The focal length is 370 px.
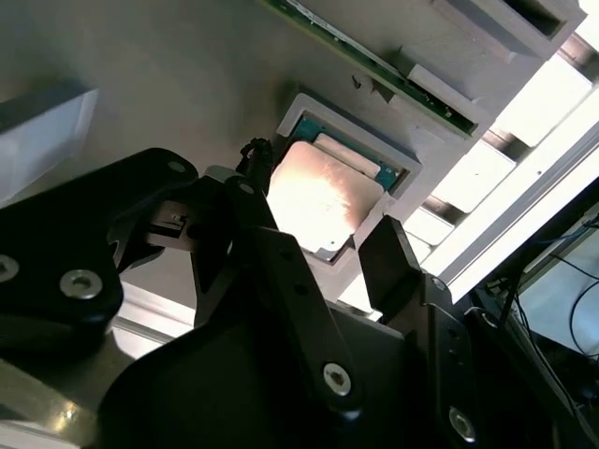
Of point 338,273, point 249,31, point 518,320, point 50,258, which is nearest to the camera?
point 50,258

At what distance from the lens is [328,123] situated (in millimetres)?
137

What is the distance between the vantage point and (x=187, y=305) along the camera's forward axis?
0.21m

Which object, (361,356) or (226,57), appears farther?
(226,57)

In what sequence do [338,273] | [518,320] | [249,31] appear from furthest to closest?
[518,320]
[338,273]
[249,31]

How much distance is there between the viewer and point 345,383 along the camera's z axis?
0.218 feet

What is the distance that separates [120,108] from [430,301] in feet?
0.44

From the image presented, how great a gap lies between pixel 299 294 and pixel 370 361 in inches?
0.85

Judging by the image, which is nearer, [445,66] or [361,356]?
[361,356]

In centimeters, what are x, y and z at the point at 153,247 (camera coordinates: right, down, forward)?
(-4.4, 0.8, 11.3)

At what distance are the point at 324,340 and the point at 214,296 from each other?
0.04 m

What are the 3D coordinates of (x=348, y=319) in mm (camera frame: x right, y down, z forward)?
(12, 24, 91)

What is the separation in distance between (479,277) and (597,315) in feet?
4.50

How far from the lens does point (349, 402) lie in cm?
6.4

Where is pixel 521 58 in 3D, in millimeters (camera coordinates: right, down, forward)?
(82, -60, 134)

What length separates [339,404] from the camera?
0.203 ft

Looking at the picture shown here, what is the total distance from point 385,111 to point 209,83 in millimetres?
69

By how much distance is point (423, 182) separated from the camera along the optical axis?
162 mm

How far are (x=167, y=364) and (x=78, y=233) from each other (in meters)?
0.03

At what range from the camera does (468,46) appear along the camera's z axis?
0.435 feet

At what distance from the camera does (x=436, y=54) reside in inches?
5.29

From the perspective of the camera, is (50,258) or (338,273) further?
(338,273)

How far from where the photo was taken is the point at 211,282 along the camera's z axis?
0.365ft
